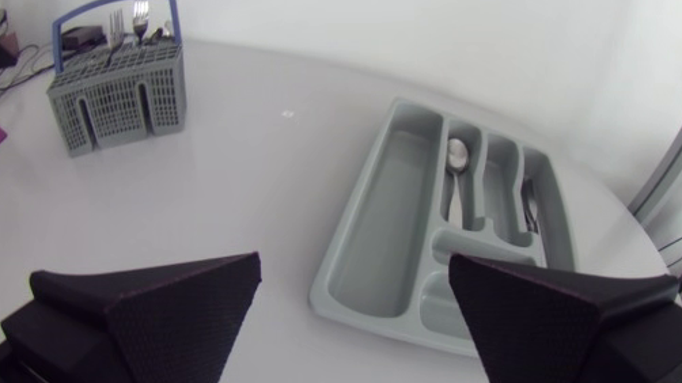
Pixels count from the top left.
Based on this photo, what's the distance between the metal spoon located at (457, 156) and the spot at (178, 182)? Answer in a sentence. As the crow flies, the metal spoon located at (457, 156) to the spot at (178, 182) is 15.5 in.
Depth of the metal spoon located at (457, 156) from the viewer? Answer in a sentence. The z-distance from the camera to the metal spoon located at (457, 156) is 17.4 in.
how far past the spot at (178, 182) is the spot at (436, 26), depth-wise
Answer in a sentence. Measured from the camera, the spot at (436, 26) sits behind the spot at (178, 182) by 9.0 in.
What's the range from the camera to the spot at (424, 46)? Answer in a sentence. The spot at (424, 46) appears at a camera distance of 24.5 in.
